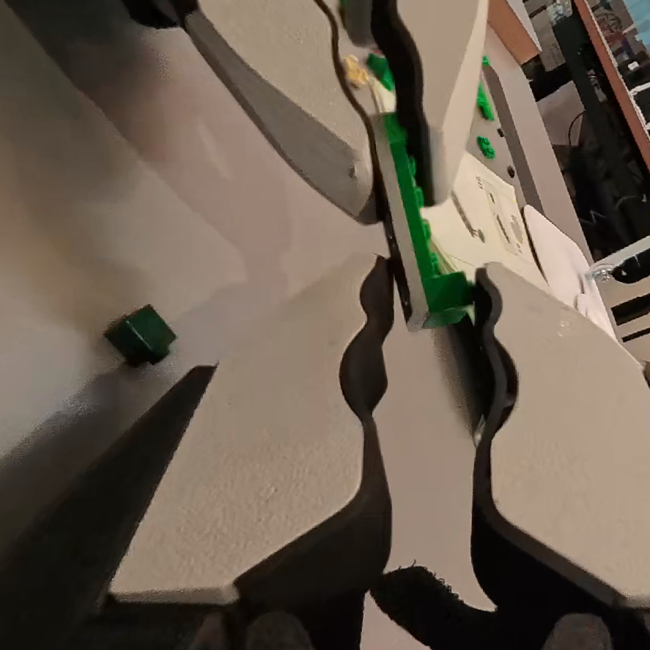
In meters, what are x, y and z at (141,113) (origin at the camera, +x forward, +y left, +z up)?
(0.172, 0.047, 0.059)

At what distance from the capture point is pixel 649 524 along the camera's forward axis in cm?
6.4

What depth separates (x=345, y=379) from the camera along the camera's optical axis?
9.3 centimetres

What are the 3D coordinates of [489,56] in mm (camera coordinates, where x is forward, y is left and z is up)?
(567, -170, 274)

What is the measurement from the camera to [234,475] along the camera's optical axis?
3.12 inches

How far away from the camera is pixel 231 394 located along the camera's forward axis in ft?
0.303

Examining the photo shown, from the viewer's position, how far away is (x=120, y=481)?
0.081 metres

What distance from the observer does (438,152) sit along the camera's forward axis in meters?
0.132

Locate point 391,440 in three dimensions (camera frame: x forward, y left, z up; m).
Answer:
(0.201, -0.025, -0.038)

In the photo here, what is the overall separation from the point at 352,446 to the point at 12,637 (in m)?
0.040

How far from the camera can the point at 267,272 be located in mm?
186

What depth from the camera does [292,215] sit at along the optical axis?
0.207 m

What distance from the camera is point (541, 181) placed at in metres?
0.546
